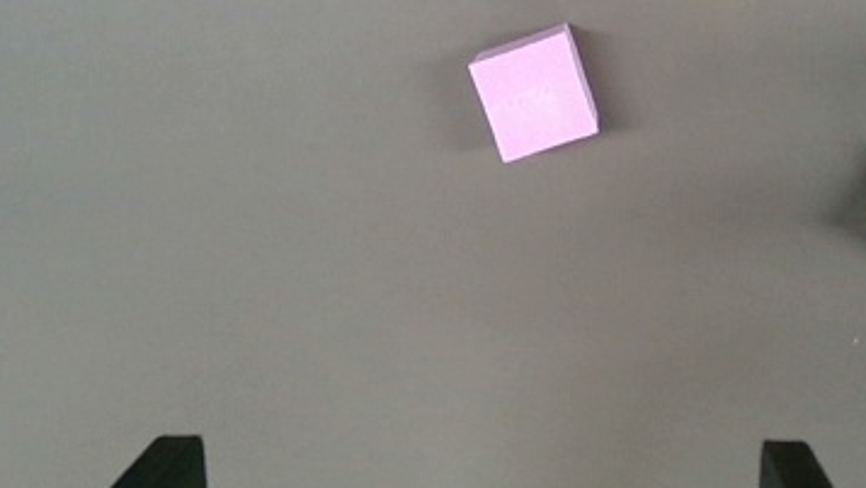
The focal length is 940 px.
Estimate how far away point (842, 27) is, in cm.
59.7
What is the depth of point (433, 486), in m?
0.683
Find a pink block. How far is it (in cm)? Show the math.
Location: (530, 81)
Opposite edges: (517, 41), (552, 147)
Size in the image = √((552 - 517)² + (147 - 41)²) = 112 px
Actual size ≈ 6.6 cm
Distance from the camera = focal length × actual size / size in the image = 940 × 6.6 / 112 = 55.4 cm
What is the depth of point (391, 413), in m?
0.672
